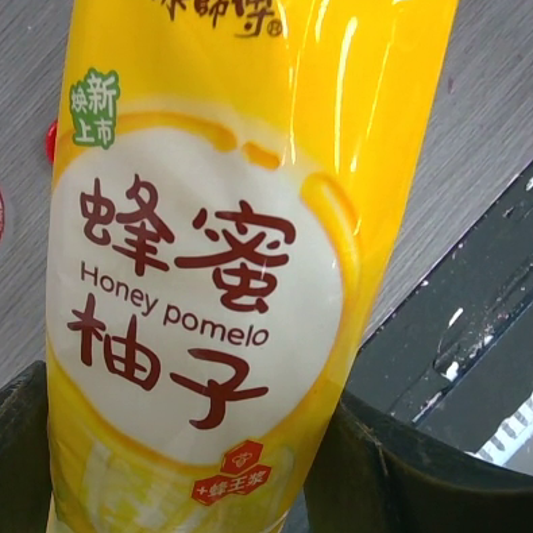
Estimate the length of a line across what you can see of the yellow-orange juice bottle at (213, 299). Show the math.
Real size ≈ 5.4 cm
Endpoints: (48, 282), (367, 315)
Size in the image = sqrt((367 - 48)^2 + (315 - 282)^2) = 321 px
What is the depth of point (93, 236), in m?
0.082
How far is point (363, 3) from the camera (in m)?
0.064
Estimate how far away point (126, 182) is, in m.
0.077
